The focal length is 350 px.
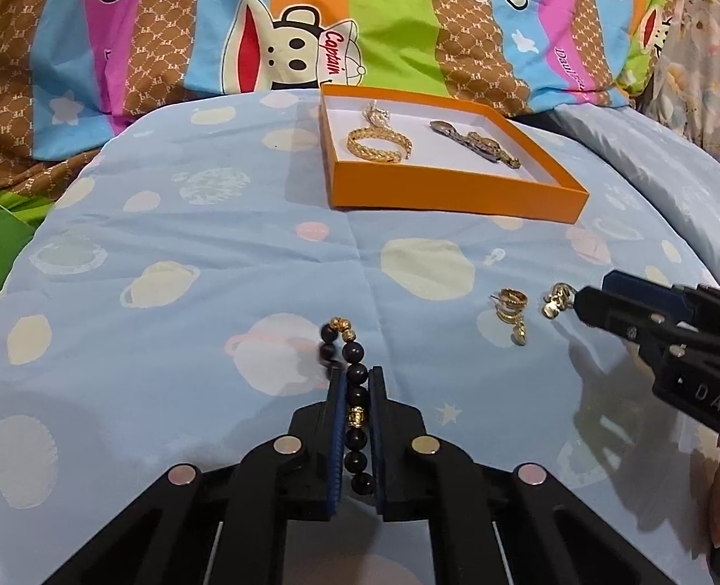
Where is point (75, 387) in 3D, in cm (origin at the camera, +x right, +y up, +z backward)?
(-12.9, -4.4, -11.4)

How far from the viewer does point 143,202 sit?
20.4 cm

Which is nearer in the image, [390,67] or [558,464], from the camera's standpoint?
[558,464]

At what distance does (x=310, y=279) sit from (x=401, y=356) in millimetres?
61

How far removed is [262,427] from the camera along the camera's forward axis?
0.122 metres

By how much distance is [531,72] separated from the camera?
47.8 centimetres

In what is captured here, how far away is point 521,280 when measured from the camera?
0.632ft

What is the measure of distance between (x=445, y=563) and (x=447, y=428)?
0.091 meters

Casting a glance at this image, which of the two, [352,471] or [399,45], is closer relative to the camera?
[352,471]

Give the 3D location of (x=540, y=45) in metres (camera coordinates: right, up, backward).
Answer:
(0.367, 0.495, -0.495)

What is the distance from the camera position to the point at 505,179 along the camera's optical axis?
21.1cm

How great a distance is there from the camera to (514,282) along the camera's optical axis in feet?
0.627

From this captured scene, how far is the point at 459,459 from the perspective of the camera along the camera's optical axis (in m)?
0.066

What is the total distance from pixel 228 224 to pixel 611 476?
0.823 feet

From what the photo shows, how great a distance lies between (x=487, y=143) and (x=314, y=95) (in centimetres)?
21.3

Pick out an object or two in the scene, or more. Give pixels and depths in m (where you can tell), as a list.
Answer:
- orange tray [446,202]: 0.221 m
- gold woven bangle [377,145]
- wristwatch [475,143]: 0.316 m
- blue dotted bedsheet [188,317]: 0.150 m
- black bead bracelet [354,373]

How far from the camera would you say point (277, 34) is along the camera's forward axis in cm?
37.1

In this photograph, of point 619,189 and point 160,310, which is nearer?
point 160,310
